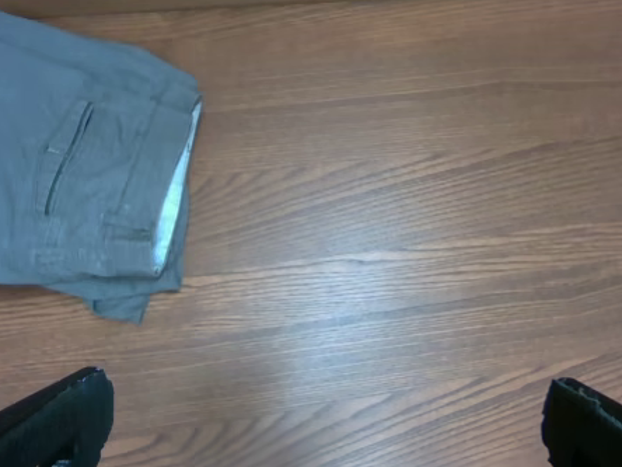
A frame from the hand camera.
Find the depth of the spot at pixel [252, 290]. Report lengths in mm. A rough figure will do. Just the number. 529
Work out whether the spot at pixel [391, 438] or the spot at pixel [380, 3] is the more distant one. spot at pixel [380, 3]
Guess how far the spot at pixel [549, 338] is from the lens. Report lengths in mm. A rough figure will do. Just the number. 534
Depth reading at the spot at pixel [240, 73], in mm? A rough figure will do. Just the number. 611
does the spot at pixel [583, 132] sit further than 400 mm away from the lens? Yes.
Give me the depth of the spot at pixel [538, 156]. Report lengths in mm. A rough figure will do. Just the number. 605
